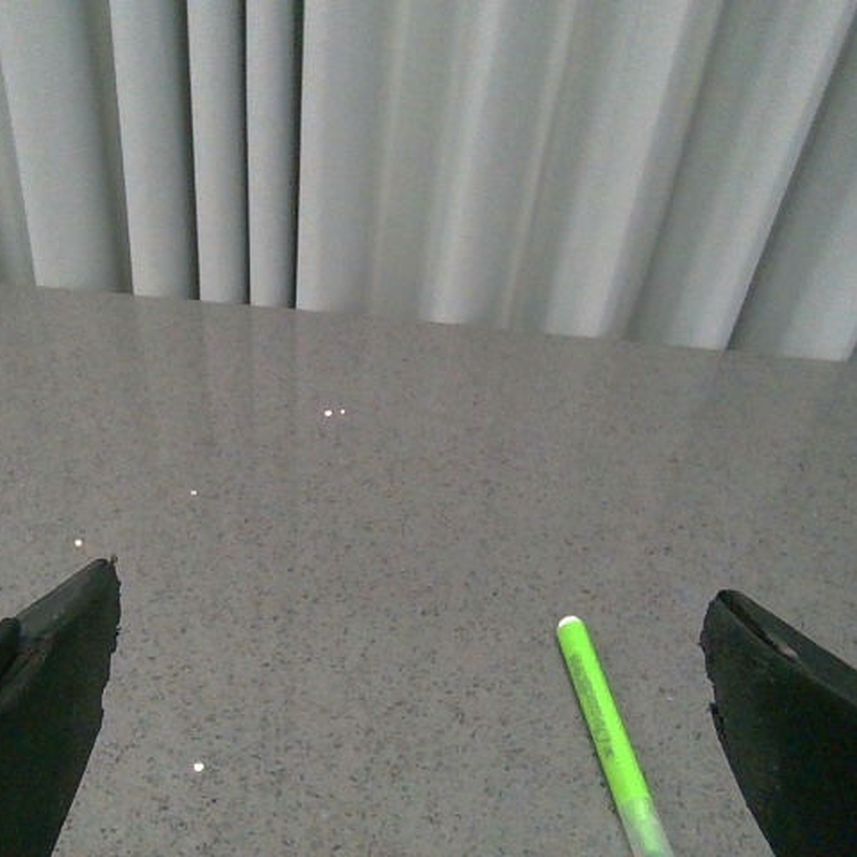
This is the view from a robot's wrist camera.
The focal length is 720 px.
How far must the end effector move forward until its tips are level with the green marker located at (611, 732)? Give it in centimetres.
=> about 13.3 cm
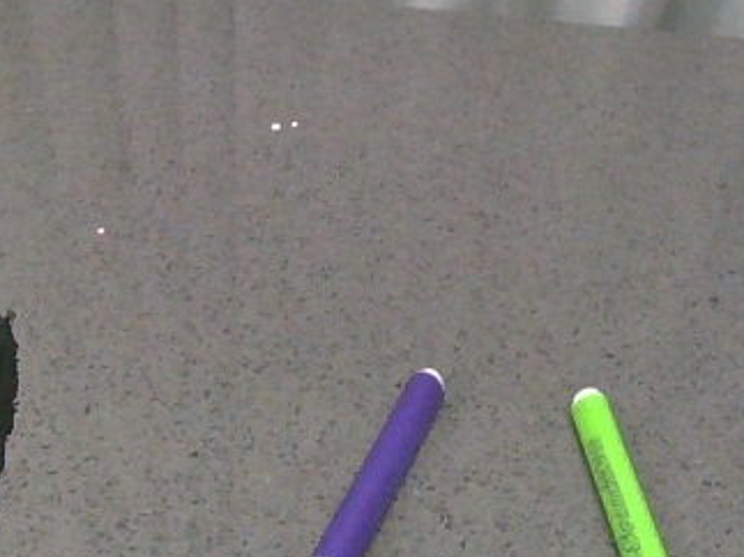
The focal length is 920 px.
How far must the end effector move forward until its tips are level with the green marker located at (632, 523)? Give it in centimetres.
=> about 13.7 cm
